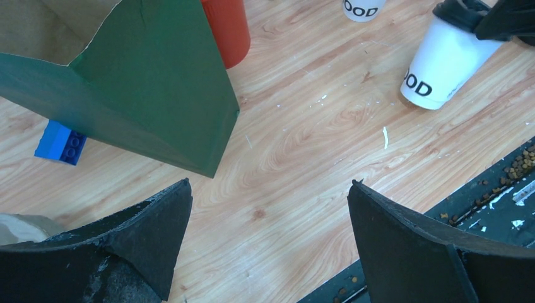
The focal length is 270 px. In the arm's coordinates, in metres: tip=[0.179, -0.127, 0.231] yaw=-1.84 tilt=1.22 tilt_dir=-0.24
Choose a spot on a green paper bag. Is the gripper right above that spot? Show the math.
Green paper bag: at (112, 66)
Going straight down, the gripper lands at: (281, 222)
Gap right in the picture ≈ -0.085 m
Gap up in the picture ≈ 0.061 m
Picture right, in the arm's axes = (cos(yaw), sin(yaw)) = (cos(-1.84), sin(-1.84)) = (-0.266, -0.964)
Picture up, in the arm's axes = (-sin(yaw), cos(yaw)) = (0.964, -0.266)
Move = gap right × picture right + gap up × picture up = -0.085 × (-0.266, -0.964) + 0.061 × (0.964, -0.266) = (0.081, 0.066) m
Goal = tip + move = (0.179, -0.127) + (0.081, 0.066) = (0.260, -0.061) m
Length of the move = √(0.081² + 0.066²) = 0.104 m
Lined up (within 0.02 m)? 0.104 ≥ 0.02, so no
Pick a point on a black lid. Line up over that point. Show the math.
Black lid: at (465, 14)
Going straight down, the gripper lands at: (281, 222)
Gap right in the picture ≈ 0.185 m
Gap up in the picture ≈ 0.185 m
Picture right, in the arm's axes = (cos(yaw), sin(yaw)) = (cos(-1.84), sin(-1.84)) = (-0.266, -0.964)
Picture up, in the arm's axes = (-sin(yaw), cos(yaw)) = (0.964, -0.266)
Move = gap right × picture right + gap up × picture up = 0.185 × (-0.266, -0.964) + 0.185 × (0.964, -0.266) = (0.129, -0.228) m
Goal = tip + move = (0.179, -0.127) + (0.129, -0.228) = (0.308, -0.355) m
Length of the move = √(0.129² + (-0.228)²) = 0.262 m
Lined up to begin with (within 0.02 m)? 0.262 ≥ 0.02, so no
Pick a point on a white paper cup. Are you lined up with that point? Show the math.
White paper cup: at (452, 55)
Going straight down, the gripper lands at: (281, 222)
Gap right in the picture ≈ 0.190 m
Gap up in the picture ≈ 0.168 m
Picture right, in the arm's axes = (cos(yaw), sin(yaw)) = (cos(-1.84), sin(-1.84)) = (-0.266, -0.964)
Picture up, in the arm's axes = (-sin(yaw), cos(yaw)) = (0.964, -0.266)
Move = gap right × picture right + gap up × picture up = 0.190 × (-0.266, -0.964) + 0.168 × (0.964, -0.266) = (0.111, -0.228) m
Goal = tip + move = (0.179, -0.127) + (0.111, -0.228) = (0.290, -0.355) m
Length of the move = √(0.111² + (-0.228)²) = 0.254 m
Lined up (within 0.02 m)? 0.254 ≥ 0.02, so no
